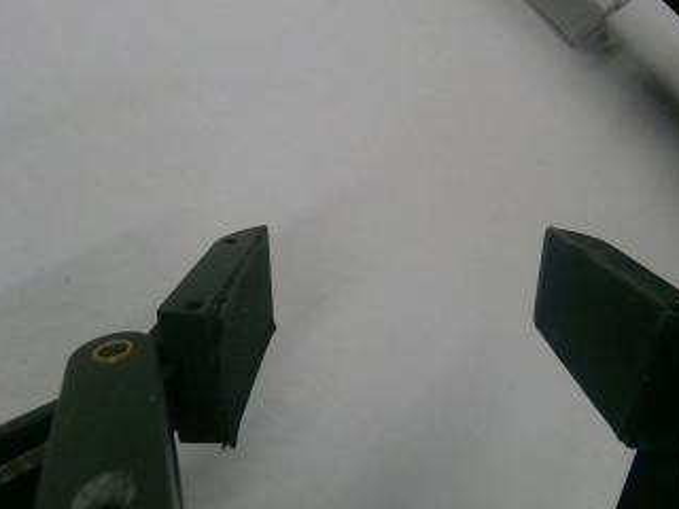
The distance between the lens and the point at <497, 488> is 15.9 centimetres.
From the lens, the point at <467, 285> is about 19.4 centimetres away.
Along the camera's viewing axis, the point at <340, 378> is 15.5 centimetres out.
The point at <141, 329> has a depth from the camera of 13.8 centimetres.
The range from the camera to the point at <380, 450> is 15.0 centimetres.
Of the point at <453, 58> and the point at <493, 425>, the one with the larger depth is the point at <453, 58>.
